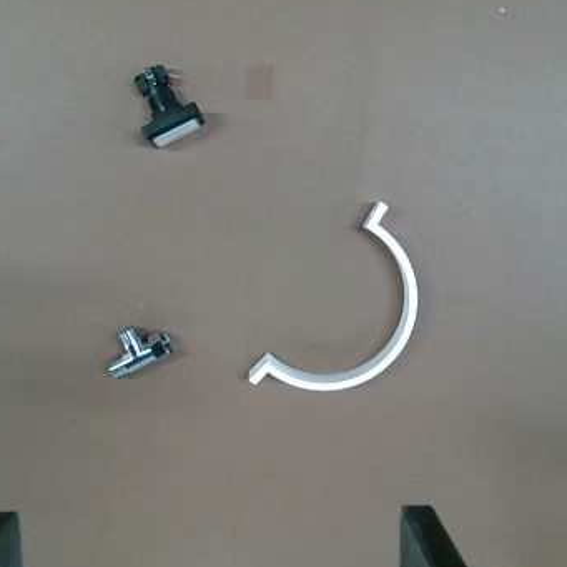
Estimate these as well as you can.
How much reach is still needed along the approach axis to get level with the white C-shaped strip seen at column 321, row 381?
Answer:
41.4 centimeters along the approach axis.
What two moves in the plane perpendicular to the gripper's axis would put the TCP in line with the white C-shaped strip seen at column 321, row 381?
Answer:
Move the gripper 7.0 centimeters right and 6.6 centimeters down.
